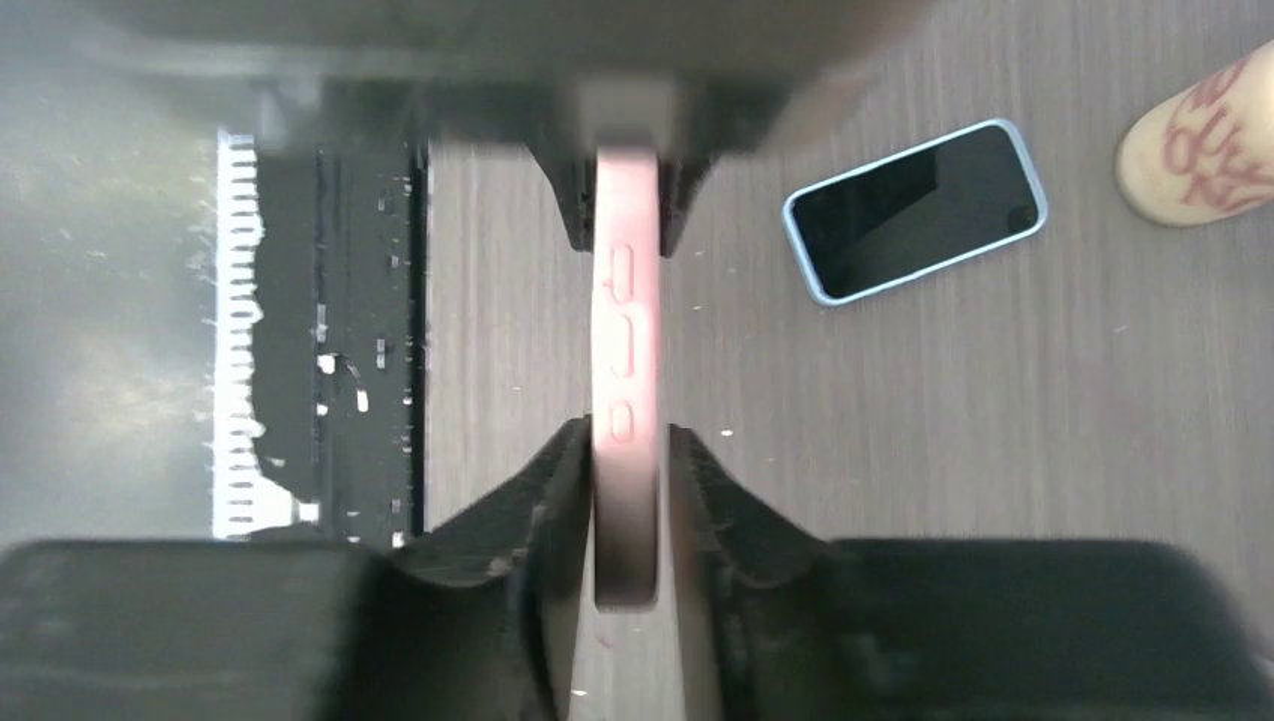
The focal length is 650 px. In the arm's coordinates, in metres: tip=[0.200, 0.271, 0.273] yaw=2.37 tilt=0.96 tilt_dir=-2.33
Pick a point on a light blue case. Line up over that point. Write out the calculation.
Light blue case: pixel (825, 299)
Where the gripper would land: (627, 435)
Error right in the picture ≈ 0.111 m
Error up in the picture ≈ 0.075 m
Picture right, in the arm's axes = (cos(yaw), sin(yaw)) = (cos(2.37), sin(2.37)) = (-0.717, 0.697)
Picture up, in the arm's axes = (-sin(yaw), cos(yaw)) = (-0.697, -0.717)
Move = error right × picture right + error up × picture up = 0.111 × (-0.717, 0.697) + 0.075 × (-0.697, -0.717) = (-0.132, 0.024) m
Goal = tip + move = (0.200, 0.271) + (-0.132, 0.024) = (0.068, 0.295) m
Length of the move = √((-0.132)² + 0.024²) = 0.134 m
Lined up before moving (within 0.02 m)? 0.134 ≥ 0.02, so no
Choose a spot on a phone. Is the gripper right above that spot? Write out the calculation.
Phone: pixel (944, 202)
Where the gripper would land: (627, 435)
Error right in the picture ≈ 0.185 m
Error up in the picture ≈ 0.135 m
Picture right, in the arm's axes = (cos(yaw), sin(yaw)) = (cos(2.37), sin(2.37)) = (-0.717, 0.697)
Picture up, in the arm's axes = (-sin(yaw), cos(yaw)) = (-0.697, -0.717)
Move = error right × picture right + error up × picture up = 0.185 × (-0.717, 0.697) + 0.135 × (-0.697, -0.717) = (-0.227, 0.032) m
Goal = tip + move = (0.200, 0.271) + (-0.227, 0.032) = (-0.027, 0.303) m
Length of the move = √((-0.227)² + 0.032²) = 0.229 m
Lined up (within 0.02 m)? 0.229 ≥ 0.02, so no
